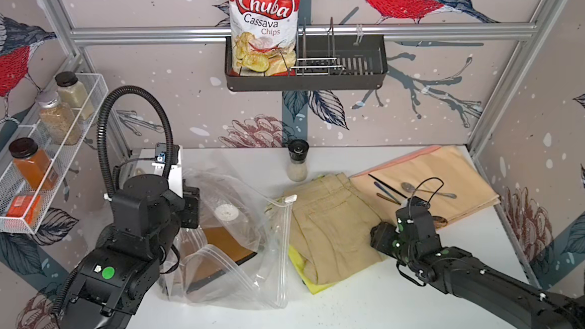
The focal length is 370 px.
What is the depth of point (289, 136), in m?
1.254
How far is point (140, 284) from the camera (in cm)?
45.3
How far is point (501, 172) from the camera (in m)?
1.137
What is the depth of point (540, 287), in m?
0.966
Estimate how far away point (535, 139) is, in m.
0.980
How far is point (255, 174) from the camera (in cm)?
116.1
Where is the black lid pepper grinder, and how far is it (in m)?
(298, 148), 1.078 m
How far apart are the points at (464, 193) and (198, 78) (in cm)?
87.6
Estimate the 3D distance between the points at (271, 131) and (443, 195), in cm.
58.4
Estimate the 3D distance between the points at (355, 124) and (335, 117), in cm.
7.1
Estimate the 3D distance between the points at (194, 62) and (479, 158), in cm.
100.1
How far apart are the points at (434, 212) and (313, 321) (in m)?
0.483
